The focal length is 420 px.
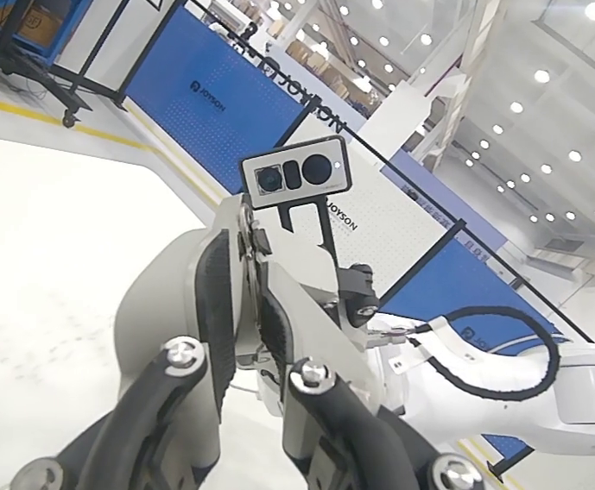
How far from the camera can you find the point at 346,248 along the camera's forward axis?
3.333 meters

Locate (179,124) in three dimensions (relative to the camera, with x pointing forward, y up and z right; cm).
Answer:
(358.4, 104.9, -102.8)

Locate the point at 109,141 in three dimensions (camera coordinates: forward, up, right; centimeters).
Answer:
(286.7, 74.3, -133.6)

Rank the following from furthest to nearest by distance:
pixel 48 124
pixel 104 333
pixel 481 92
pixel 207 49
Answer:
pixel 481 92
pixel 207 49
pixel 48 124
pixel 104 333

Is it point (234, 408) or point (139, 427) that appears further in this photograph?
point (234, 408)

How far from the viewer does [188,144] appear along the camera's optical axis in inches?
141.01

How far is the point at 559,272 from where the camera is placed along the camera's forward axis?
22.393 feet

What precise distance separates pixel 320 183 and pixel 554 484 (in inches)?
161.65

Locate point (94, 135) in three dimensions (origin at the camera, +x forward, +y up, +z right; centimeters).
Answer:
(273.6, 74.8, -137.9)

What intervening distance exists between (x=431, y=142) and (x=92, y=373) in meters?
7.234

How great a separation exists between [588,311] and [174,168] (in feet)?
21.025

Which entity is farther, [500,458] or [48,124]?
[500,458]

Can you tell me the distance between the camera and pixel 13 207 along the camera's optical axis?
0.421 m

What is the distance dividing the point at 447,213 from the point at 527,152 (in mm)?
4505

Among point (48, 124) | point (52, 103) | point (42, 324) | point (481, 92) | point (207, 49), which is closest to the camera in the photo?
point (42, 324)

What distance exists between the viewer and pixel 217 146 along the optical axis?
3.513 meters

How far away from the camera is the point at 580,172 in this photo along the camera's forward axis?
6.516m

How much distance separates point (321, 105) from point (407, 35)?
410.6 cm

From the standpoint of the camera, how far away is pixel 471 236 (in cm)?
312.0

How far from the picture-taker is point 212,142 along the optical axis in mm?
3521

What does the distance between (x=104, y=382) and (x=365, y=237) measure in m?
3.042

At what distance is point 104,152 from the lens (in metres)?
2.668

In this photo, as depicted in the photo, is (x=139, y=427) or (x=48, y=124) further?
(x=48, y=124)
